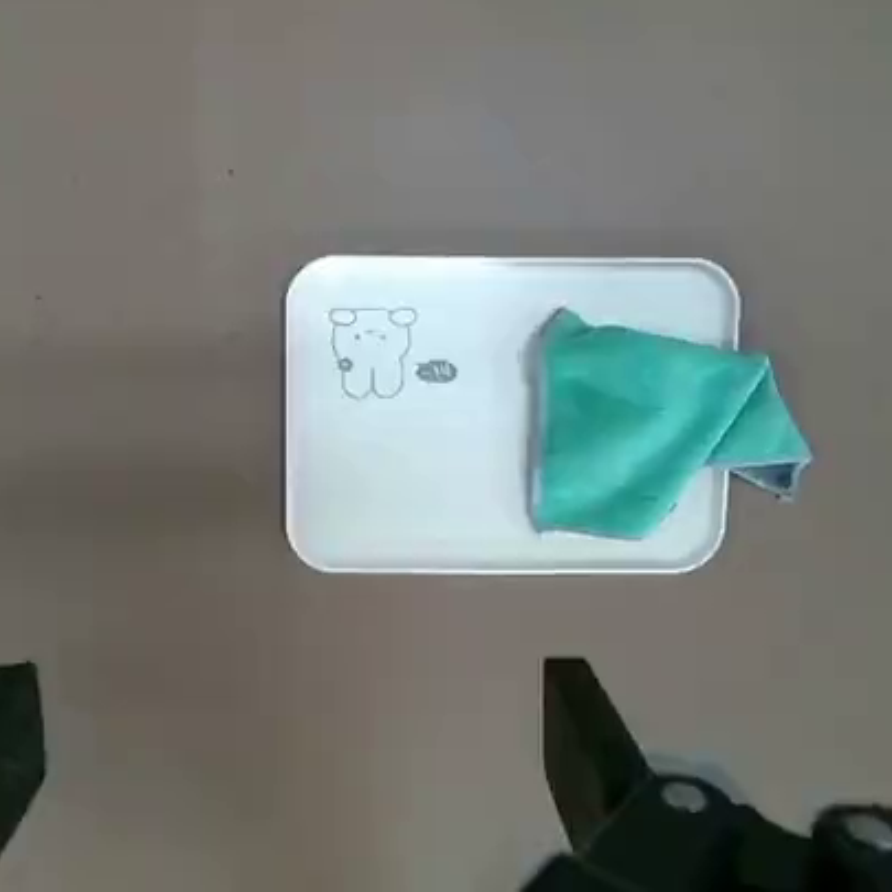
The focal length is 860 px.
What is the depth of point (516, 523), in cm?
60.2
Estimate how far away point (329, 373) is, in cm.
58.7
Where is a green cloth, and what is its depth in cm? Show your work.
Pixel: (642, 426)
Edges: (534, 423), (800, 431)
Size in the image = sqrt((800 - 534)^2 + (431 - 423)^2) = 266 px
True size: about 17.6 cm
Depth = focal length * true size / size in the image = 860 * 17.6 / 266 = 56.9 cm
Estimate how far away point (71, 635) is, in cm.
61.3
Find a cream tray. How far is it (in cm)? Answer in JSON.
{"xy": [399, 472], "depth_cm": 59.7}
